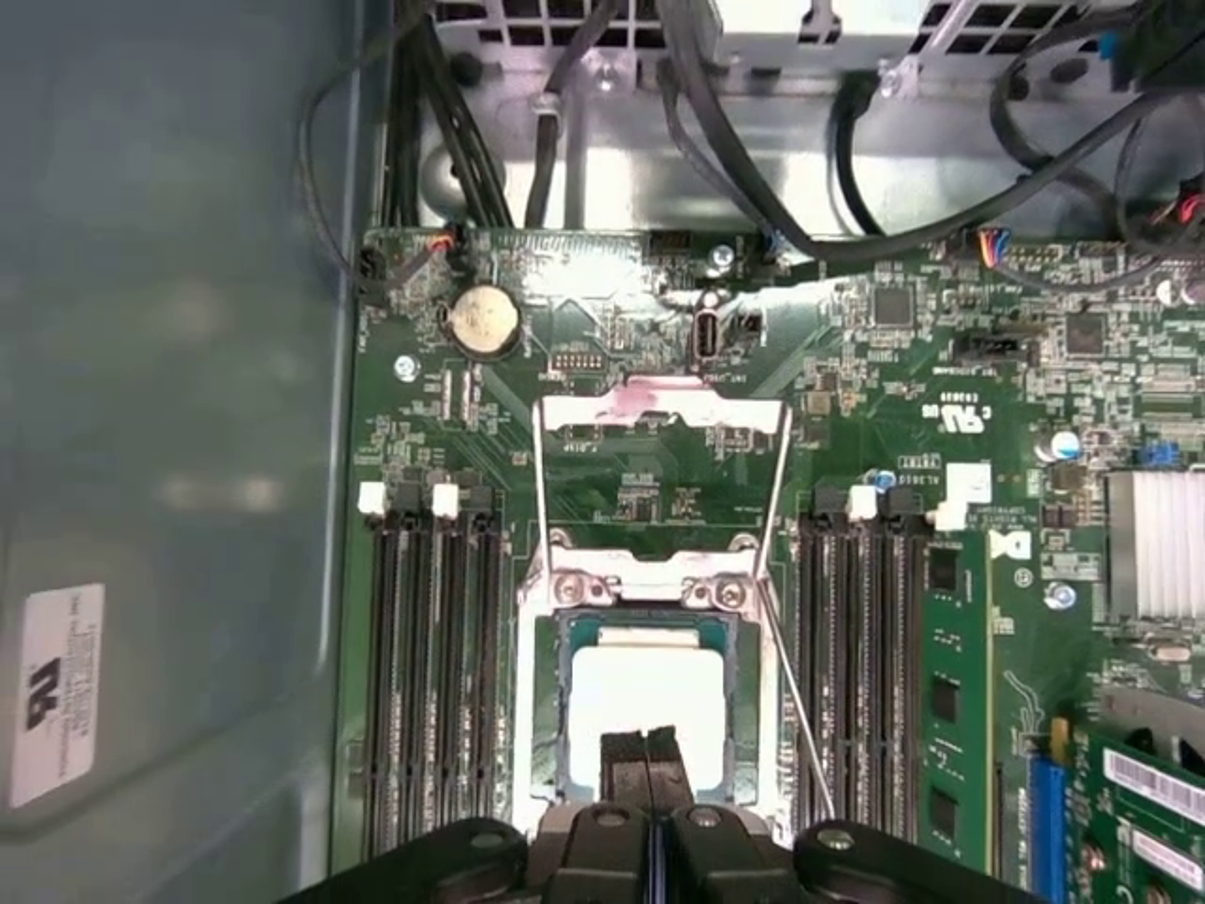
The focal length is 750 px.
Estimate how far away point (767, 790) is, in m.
0.213
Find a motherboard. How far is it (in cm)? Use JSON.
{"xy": [633, 443], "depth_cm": 22.3}
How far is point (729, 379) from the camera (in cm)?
22.4
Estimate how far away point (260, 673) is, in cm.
17.6
